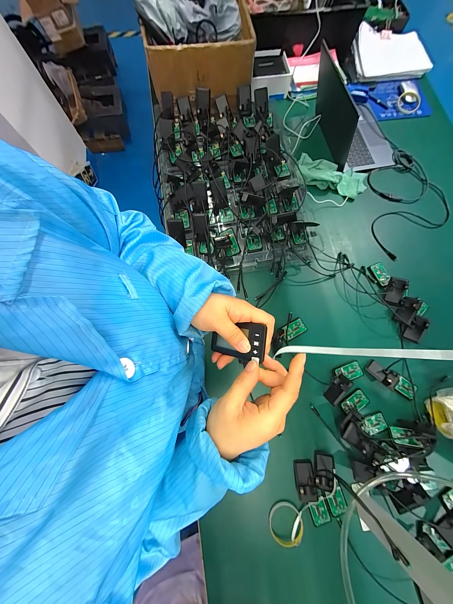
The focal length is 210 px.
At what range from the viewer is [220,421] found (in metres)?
0.228

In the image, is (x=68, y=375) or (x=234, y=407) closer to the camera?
(x=68, y=375)

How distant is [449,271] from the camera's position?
2.341 feet

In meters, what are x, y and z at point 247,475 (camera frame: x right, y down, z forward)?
(0.022, 0.181, 0.219)

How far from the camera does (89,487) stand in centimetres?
16.8

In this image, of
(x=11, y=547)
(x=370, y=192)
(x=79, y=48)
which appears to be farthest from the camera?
(x=79, y=48)

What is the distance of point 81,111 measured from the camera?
1.379m

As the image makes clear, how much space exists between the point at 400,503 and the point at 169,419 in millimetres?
665

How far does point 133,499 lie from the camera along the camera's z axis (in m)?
0.190

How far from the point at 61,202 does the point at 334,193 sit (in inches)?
33.41

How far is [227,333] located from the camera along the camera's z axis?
0.254 m

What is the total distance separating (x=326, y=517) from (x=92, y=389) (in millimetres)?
677

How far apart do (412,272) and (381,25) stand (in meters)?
1.163

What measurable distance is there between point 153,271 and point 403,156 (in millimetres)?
1079

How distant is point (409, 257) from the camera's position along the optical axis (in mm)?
736

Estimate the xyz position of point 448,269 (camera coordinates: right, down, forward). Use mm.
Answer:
(756, -110, 716)

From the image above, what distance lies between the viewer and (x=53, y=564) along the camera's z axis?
0.478 ft

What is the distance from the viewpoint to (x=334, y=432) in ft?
1.886

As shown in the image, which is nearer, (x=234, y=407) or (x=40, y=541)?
(x=40, y=541)

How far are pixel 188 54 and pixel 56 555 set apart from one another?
106.2 cm

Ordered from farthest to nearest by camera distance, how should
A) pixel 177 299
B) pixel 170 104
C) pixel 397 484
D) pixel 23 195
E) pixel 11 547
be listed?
pixel 170 104
pixel 397 484
pixel 177 299
pixel 23 195
pixel 11 547

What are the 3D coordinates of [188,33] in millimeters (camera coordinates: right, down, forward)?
(-124, -872, 682)

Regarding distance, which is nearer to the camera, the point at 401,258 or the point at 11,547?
the point at 11,547
